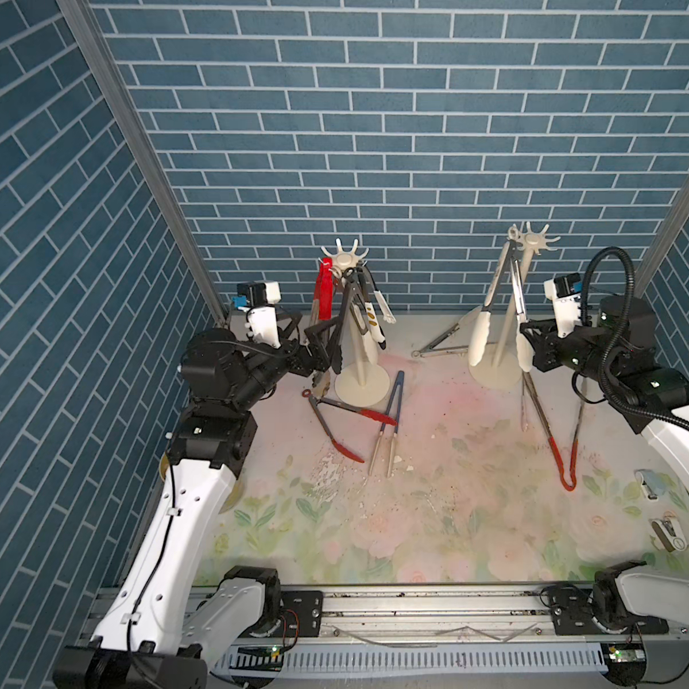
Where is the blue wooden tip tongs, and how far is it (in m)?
(400, 375), 1.081 m
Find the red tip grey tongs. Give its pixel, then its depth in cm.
(378, 417), 99.9 cm
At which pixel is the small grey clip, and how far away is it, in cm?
(664, 535), 82.2 cm
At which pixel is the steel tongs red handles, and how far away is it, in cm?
(571, 485), 90.2 cm
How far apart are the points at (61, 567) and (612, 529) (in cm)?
99.5
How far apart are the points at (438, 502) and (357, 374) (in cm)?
35.0
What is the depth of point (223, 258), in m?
1.12
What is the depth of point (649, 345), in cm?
54.0
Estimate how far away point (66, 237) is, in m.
0.70
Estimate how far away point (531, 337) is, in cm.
71.5
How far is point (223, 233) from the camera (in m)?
1.07
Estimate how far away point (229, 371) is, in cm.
50.5
